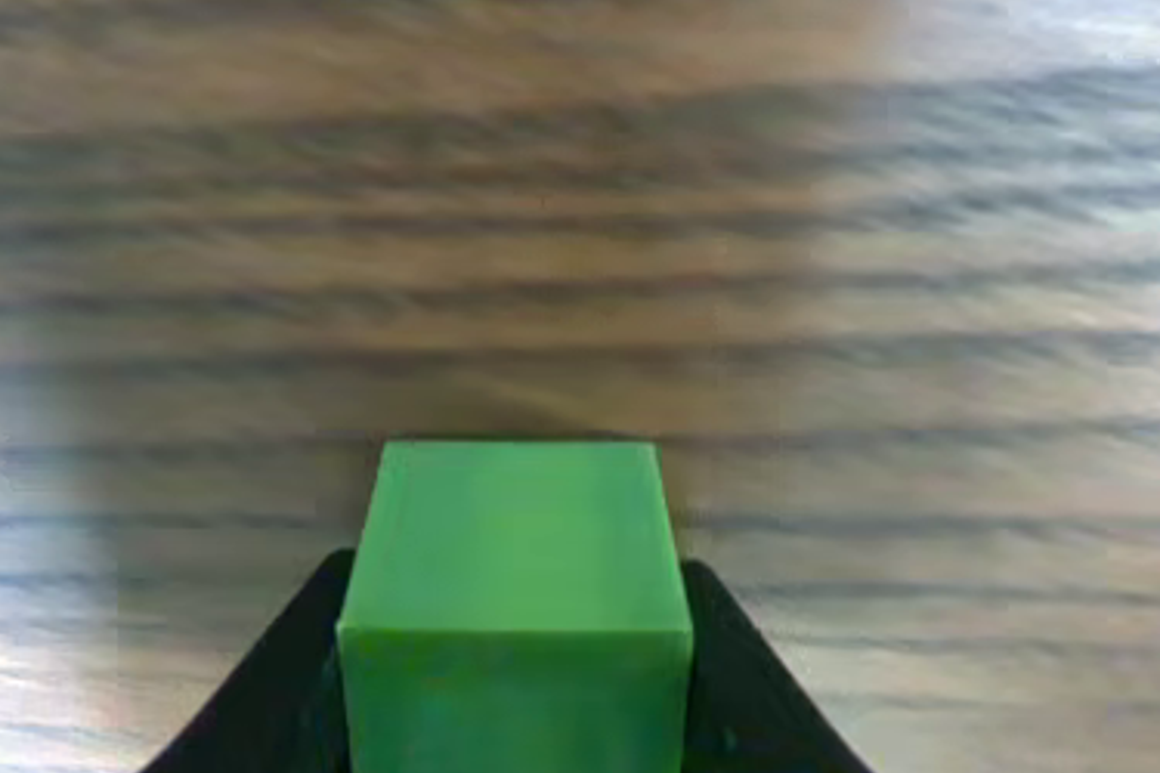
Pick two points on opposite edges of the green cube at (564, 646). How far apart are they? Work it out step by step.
Actual size ≈ 2.6 cm
Edge pixels: (341, 646), (691, 646)
Size in the image = 691 - 341 = 350 px
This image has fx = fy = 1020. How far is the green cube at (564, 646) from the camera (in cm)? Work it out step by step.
Distance from the camera = focal length × actual size / size in the image = 1020 × 2.6 / 350 = 7.6 cm
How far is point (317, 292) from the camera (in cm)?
9.2
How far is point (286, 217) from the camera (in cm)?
8.9
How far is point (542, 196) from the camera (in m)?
0.087
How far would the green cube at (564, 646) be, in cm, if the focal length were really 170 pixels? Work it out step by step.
Distance from the camera = focal length × actual size / size in the image = 170 × 2.6 / 350 = 1.3 cm
